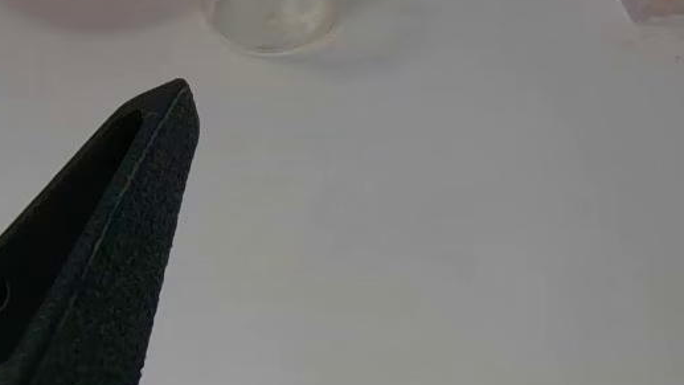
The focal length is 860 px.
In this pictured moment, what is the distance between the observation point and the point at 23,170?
0.430 metres

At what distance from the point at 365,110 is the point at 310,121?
0.029 m

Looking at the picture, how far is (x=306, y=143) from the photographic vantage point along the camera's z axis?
1.407 feet

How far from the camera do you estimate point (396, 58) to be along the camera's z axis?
1.508 feet

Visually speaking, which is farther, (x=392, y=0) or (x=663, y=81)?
(x=392, y=0)

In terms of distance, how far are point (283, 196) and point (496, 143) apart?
4.23 inches

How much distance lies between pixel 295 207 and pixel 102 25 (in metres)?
0.170

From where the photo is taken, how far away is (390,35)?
471 millimetres

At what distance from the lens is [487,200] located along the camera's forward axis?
40.1 centimetres

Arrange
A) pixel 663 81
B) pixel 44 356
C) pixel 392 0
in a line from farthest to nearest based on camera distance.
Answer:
pixel 392 0
pixel 663 81
pixel 44 356

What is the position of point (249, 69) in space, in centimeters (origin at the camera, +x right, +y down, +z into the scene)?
(-4.7, -6.6, 46.2)

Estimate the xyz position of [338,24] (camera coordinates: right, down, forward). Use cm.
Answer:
(-0.1, -9.5, 48.0)

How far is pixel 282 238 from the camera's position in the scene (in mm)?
396

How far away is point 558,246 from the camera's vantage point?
1.255 feet

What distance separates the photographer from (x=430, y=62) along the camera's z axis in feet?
1.499

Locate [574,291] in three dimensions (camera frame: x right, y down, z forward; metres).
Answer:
(0.103, 0.043, 0.368)

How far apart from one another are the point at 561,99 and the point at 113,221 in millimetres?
371

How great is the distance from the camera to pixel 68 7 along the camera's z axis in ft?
1.640

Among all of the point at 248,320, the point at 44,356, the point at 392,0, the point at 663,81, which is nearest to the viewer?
the point at 44,356

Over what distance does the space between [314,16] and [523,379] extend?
23.8cm

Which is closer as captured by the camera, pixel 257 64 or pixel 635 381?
pixel 635 381

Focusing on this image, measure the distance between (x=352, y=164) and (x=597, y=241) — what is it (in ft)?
0.402

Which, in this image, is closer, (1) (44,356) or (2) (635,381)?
(1) (44,356)
